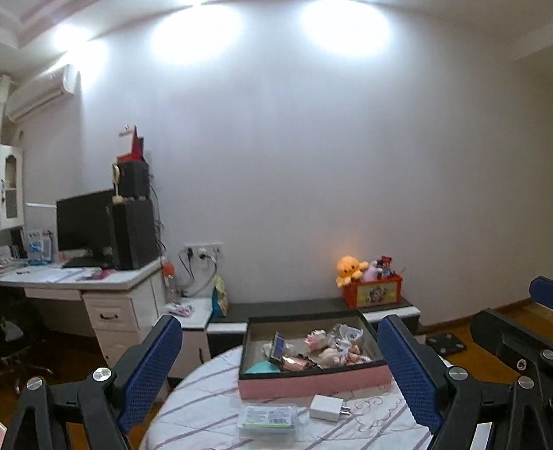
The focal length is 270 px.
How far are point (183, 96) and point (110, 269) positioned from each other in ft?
3.675

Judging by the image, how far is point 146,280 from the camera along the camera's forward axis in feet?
4.133

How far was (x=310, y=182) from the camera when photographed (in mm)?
1554

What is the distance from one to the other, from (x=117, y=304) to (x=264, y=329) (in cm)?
83.4

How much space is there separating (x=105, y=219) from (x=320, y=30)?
1.837 meters

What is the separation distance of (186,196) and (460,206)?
1.832 metres

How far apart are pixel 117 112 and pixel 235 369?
5.822 ft

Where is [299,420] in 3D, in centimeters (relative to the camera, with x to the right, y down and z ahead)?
(3.5, 30.0, 33.7)

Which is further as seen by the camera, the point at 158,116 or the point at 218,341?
the point at 158,116

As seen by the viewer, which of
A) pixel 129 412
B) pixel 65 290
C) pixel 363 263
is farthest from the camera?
pixel 363 263

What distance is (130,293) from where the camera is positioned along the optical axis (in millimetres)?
1072

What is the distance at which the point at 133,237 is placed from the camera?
1257mm

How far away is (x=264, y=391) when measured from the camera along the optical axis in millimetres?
394

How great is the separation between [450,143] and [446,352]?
1.420m

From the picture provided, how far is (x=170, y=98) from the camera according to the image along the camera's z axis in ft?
4.908

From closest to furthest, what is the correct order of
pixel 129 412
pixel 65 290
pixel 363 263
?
1. pixel 129 412
2. pixel 65 290
3. pixel 363 263

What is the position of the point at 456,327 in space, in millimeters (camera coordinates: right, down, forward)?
(1404, 773, 1647)

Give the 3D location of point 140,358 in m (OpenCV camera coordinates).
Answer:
(-0.049, 0.046, 0.078)

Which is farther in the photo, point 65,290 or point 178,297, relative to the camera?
point 178,297

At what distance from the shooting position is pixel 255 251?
62.35 inches

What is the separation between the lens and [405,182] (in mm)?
1566

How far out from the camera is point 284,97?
151.1 centimetres
